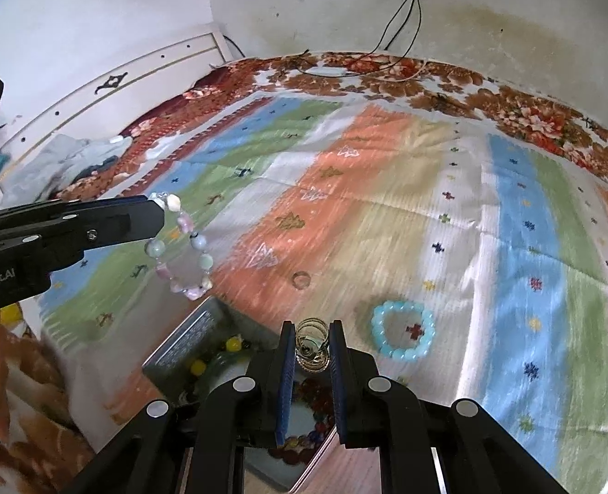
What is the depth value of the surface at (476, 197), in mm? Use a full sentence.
The distance from the camera to the surface at (476, 197) is 374 millimeters.
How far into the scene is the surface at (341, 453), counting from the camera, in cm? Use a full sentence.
The surface at (341, 453) lies at roughly 17.5 centimeters from the camera.
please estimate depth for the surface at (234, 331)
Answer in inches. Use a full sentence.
The surface at (234, 331) appears at a camera distance of 9.8 inches.
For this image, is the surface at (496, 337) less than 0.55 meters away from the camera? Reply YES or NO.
YES
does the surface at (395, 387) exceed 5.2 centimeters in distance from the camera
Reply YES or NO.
YES
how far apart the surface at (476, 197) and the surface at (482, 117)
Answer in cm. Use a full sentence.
Measured point to point, the surface at (476, 197) and the surface at (482, 117) are 43.2 centimeters apart.
